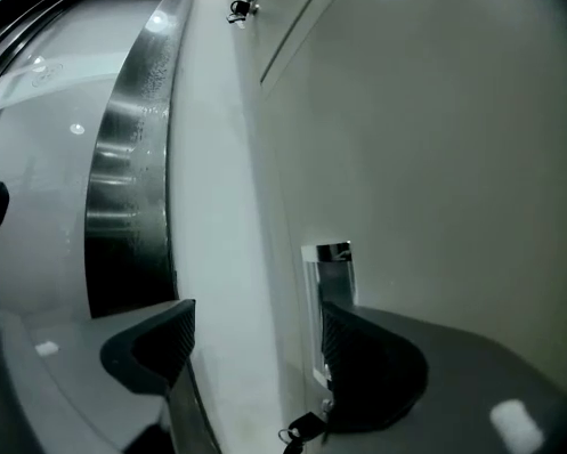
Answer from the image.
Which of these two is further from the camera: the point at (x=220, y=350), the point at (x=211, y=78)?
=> the point at (x=211, y=78)
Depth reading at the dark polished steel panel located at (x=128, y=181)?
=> approx. 0.110 metres
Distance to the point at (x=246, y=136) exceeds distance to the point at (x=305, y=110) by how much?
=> approx. 0.073 metres
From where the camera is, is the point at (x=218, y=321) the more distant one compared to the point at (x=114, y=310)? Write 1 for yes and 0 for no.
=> 1
